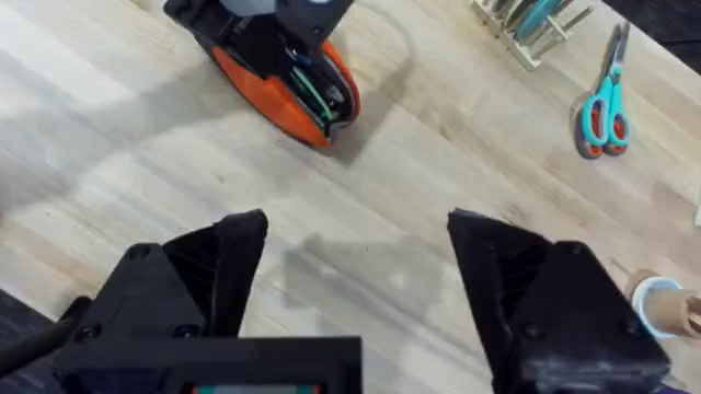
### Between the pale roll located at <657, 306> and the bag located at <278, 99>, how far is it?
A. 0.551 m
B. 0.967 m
A

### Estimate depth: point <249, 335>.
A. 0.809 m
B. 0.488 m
B

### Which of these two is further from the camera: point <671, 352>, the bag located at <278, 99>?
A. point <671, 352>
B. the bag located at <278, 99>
A

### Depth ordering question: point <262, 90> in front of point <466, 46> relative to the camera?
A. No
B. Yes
B

